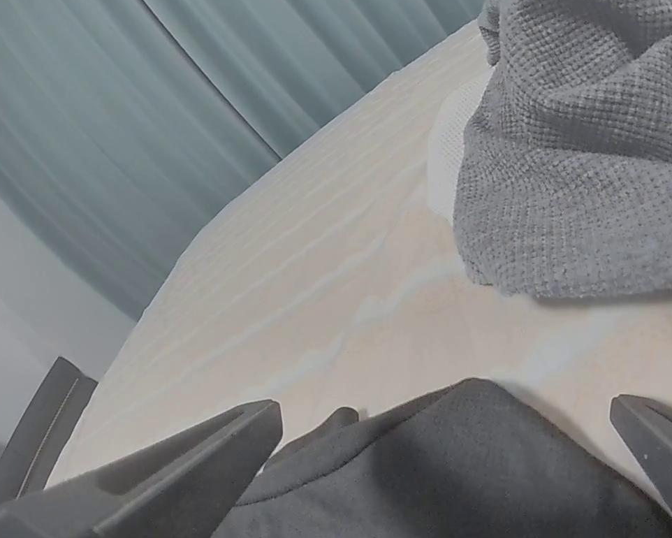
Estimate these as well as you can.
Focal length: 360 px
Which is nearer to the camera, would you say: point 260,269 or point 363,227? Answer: That would be point 363,227.
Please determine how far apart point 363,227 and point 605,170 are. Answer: Around 0.213m, point to point.
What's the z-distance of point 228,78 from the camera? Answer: Depth: 1.273m.
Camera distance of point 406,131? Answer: I'd estimate 0.398m.
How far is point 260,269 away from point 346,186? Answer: Around 0.138m.
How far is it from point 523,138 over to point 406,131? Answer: About 0.304m apart.
